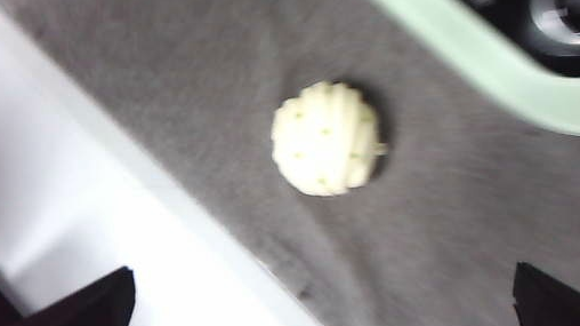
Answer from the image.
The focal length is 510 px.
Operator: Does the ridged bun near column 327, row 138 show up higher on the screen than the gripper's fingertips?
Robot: Yes.
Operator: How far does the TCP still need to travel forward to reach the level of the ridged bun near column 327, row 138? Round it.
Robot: Roughly 0.13 metres.
